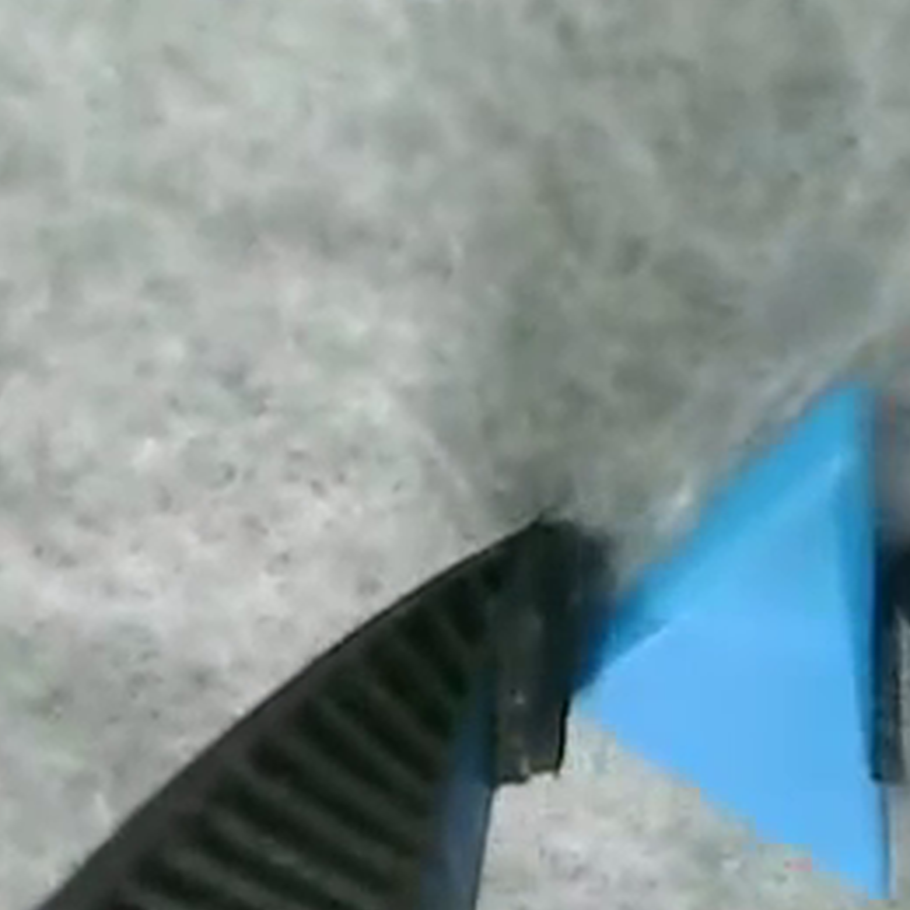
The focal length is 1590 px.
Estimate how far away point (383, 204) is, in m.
0.107
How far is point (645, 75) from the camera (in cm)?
10.2
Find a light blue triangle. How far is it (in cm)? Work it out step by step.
Location: (757, 635)
Edge pixels: (603, 640), (890, 640)
Apparent size = 890 - 603 = 287 px
Actual size ≈ 2.2 cm
Distance = focal length * actual size / apparent size = 1590 * 2.2 / 287 = 12.2 cm
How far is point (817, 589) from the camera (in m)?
0.115
